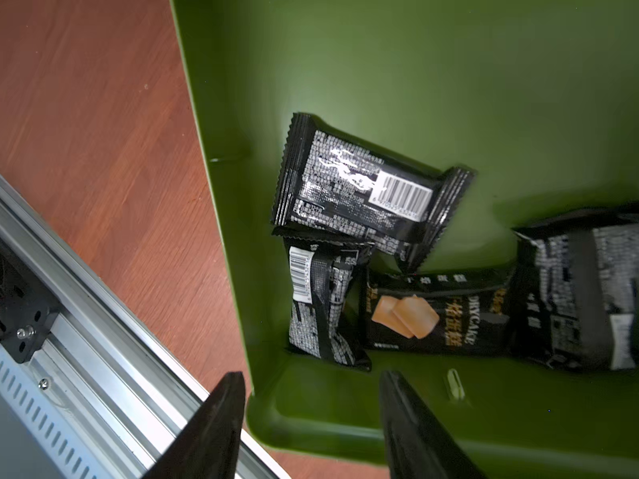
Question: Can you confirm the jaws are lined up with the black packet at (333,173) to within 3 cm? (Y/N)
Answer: N

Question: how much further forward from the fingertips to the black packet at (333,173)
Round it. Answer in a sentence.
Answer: The fingertips would come level with the black packet at (333,173) after a forward move of 7 cm.

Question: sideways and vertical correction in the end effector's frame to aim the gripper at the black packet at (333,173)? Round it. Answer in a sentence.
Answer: To line the gripper up with the black packet at (333,173) in its own frame, it should move 1 cm to the right and 5 cm up.

